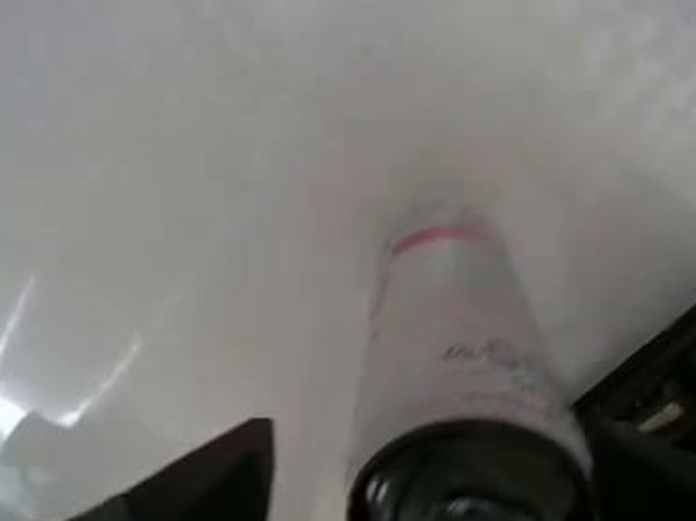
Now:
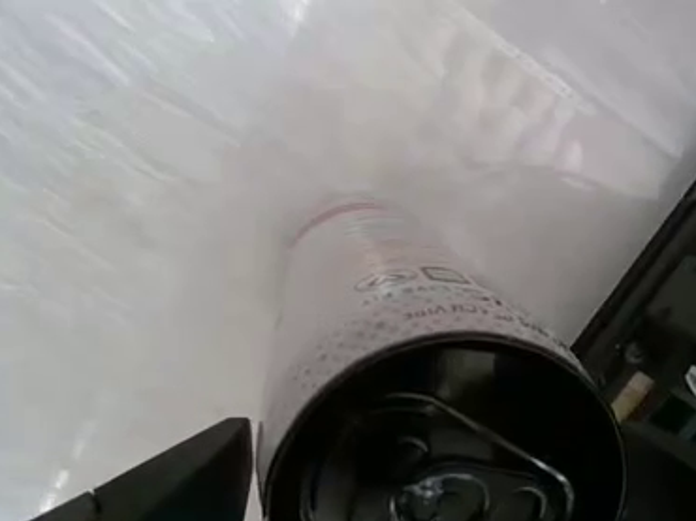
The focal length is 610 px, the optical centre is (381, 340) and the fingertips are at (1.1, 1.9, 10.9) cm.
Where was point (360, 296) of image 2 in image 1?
[438, 363]
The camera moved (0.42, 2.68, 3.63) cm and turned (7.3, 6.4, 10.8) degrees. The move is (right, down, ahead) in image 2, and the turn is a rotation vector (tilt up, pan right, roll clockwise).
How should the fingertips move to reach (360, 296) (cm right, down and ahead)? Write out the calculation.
Same point in image 1: (438, 363)
Lens distortion: small
Without the rotation = (438, 363) rotated by (-7.3, -6.4, -10.8) degrees = (381, 436)
Shift in y = 436 − 296 = 140 px
Pixels from centre = 436 − 340 = 96 px
Depth = (focal length × move down − pixels from centre × move ahead) ÷ shift = (610 × 2.68 − 96 × 3.63) ÷ 140 = (1634.8 − 348.48) ÷ 140 = 1286.32 ÷ 140 = 9.2 cm
Right of the camera = (x − centre x) × depth ÷ focal length = (360 − 381) × 9.2 ÷ 610 = -0.3 cm
Down from the camera = (y − centre y) × depth ÷ focal length = (296 − 340) × 9.2 ÷ 610 = -0.7 cm
From the fingertips = (right, down, depth) − fingertips = (-0.3, -0.7, 9.2) − (1.1, 1.9, 10.9) = (-1.4, -2.6, -1.7) cm
If I closed now, would that point be between the fingertips? no
